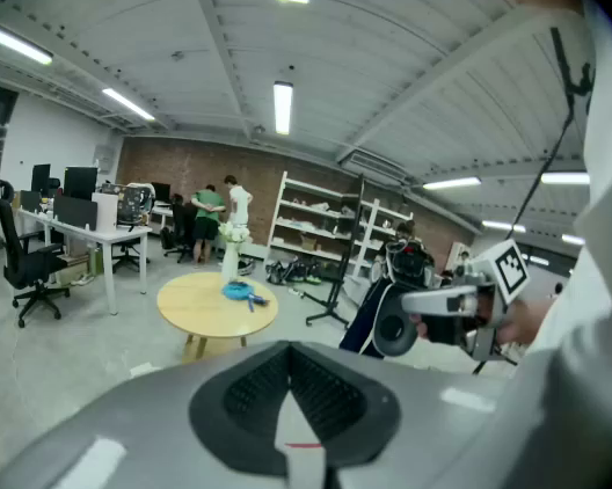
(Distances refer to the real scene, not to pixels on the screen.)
How far do you reckon the spot at 361,136 is from the spot at 226,101? -> Approximately 2.26 m
Please tell me whether the spot at 314,184 or the spot at 361,136 is farther from the camera. -> The spot at 314,184
How far does the spot at 322,267 lie from the point of view of this shot? -> Approximately 3.76 m
How far is the spot at 226,101 from where the picture was taken? -> Approximately 2.26 m
Please verify whether the lens is less than 2.9 m from the spot at 341,189. Yes or no? -> No
Is it the spot at 240,170 or the spot at 421,148 that's farther from the camera? -> The spot at 240,170
